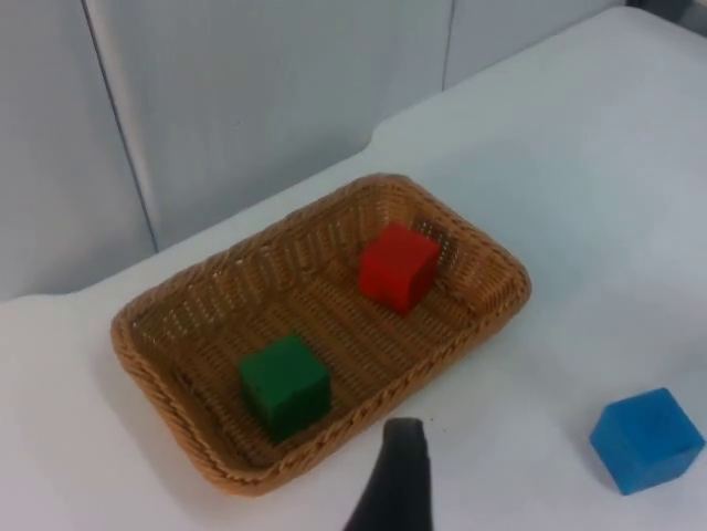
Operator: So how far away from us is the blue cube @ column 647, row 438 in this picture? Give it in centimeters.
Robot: 46.5 cm
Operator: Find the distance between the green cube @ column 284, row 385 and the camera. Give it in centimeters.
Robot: 47.2 cm
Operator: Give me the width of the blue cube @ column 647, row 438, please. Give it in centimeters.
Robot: 6.7 cm
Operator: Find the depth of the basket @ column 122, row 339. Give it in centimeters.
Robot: 49.5 cm
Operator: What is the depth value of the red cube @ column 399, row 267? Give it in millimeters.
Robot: 549 mm
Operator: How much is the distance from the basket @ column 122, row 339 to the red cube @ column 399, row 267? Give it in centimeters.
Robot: 21.9 cm
